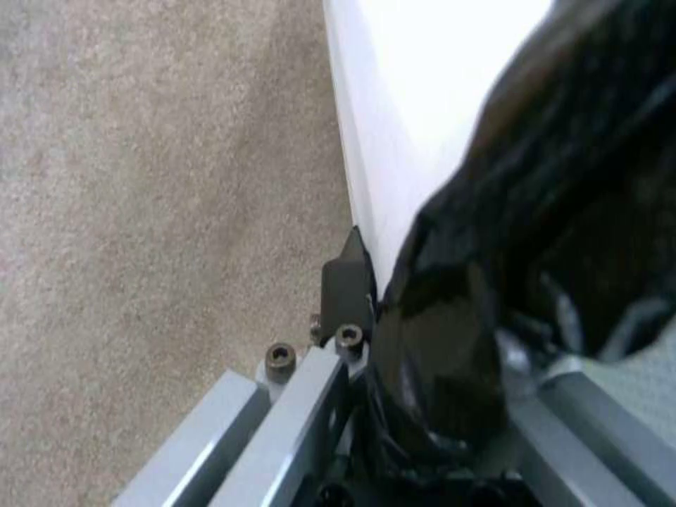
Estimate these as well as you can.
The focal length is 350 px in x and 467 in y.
Next, the distance between point <19, 459> and point <281, 142>. Use inches. Leave out the unit. Answer: 9.5
If you stretched a string from point <295, 107> straight to point <94, 370>, how long would it be, in inches? Leave out the unit. Answer: 8.4
Is it more than 24 inches from the camera to point <250, 134>? (yes/no) Answer: No.
Let me know the depth of point <295, 107>. Use inches. Leave out the unit. Answer: 11.8
what is distance between point <250, 134> and point <249, 180>
Use inches. Leave out the unit. Answer: 1.2
What distance separates point <281, 142> from the camera, in inches? Leave out the unit. Answer: 11.5
